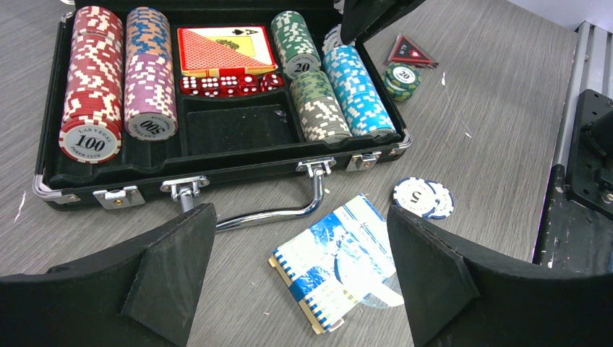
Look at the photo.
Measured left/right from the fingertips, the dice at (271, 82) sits 3.1 cm to the left.
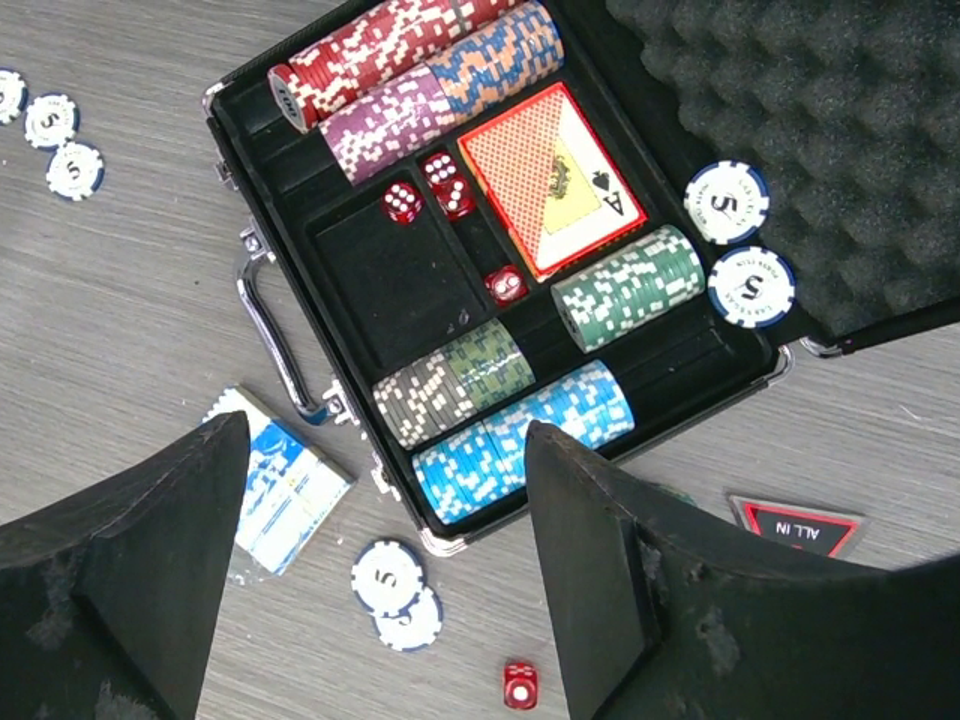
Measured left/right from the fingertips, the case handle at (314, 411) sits 4.4 cm to the left.
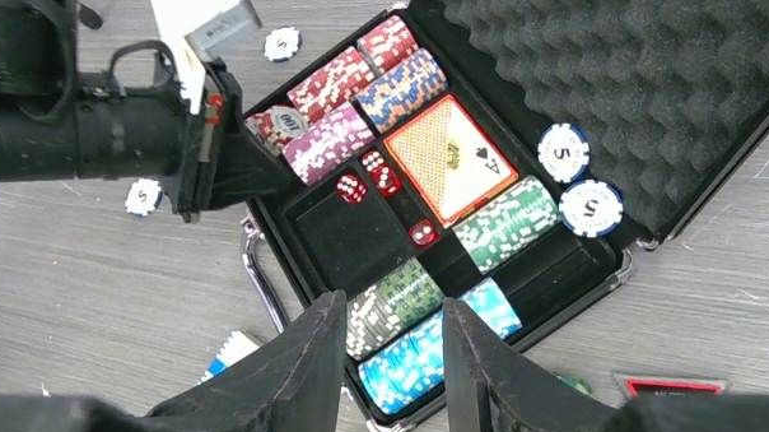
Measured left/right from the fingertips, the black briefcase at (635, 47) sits 12.5 cm to the right.
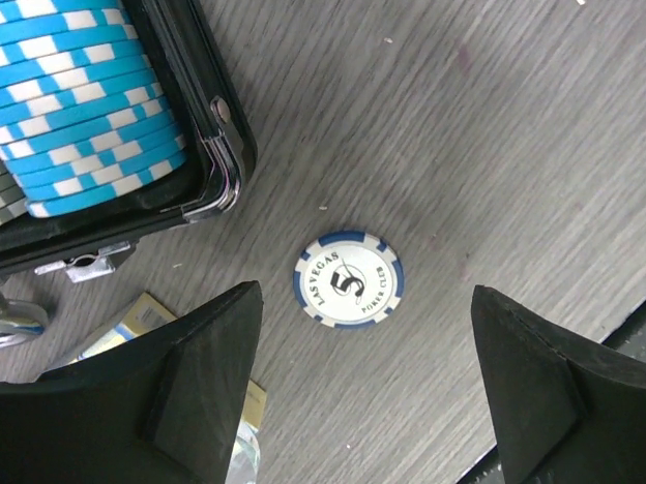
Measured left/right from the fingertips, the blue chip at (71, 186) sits 6.3 cm to the left.
